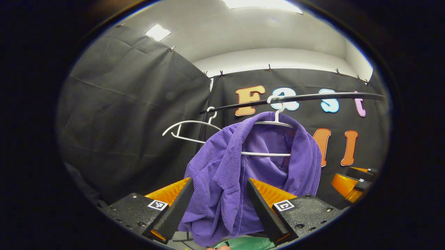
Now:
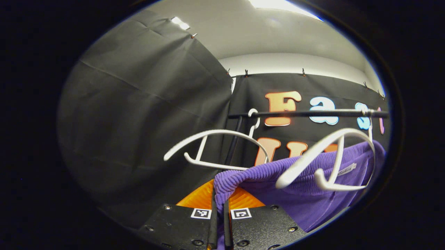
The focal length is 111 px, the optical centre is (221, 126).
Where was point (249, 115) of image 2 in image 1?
[207, 110]
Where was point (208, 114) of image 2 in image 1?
[191, 111]
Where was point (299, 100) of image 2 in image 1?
[263, 92]
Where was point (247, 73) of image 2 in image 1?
[222, 73]
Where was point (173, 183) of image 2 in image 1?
[170, 167]
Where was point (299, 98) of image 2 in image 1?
[263, 91]
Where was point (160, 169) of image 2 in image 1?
[159, 156]
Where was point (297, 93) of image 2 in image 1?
[262, 87]
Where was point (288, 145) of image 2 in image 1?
hidden
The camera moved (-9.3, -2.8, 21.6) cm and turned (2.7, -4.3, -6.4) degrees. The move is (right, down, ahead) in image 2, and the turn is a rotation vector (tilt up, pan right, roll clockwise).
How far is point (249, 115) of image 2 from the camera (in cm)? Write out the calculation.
In image 1: (207, 110)
Lens distortion: small
Without the rotation = (207, 110) rotated by (-2.7, 4.3, 6.4) degrees = (217, 114)
Shift in x = 217 - 249 = -32 px
Pixels from centre = 217 - 221 = -4 px
Depth = (focal length · move right - pixels from centre · move ahead) / shift = (111 · (-9.3) - (-4) · 21.6) / (-32) = (-1032.3 - (-86.4)) / (-32) = -945.9 / (-32) = 29.6 cm
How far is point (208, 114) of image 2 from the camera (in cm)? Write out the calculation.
In image 1: (191, 111)
Lens distortion: small
Without the rotation = (191, 111) rotated by (-2.7, 4.3, 6.4) degrees = (201, 114)
Shift in x = 201 - 208 = -7 px, too small to triangulate
Estimated depth ≈ 75.0 cm
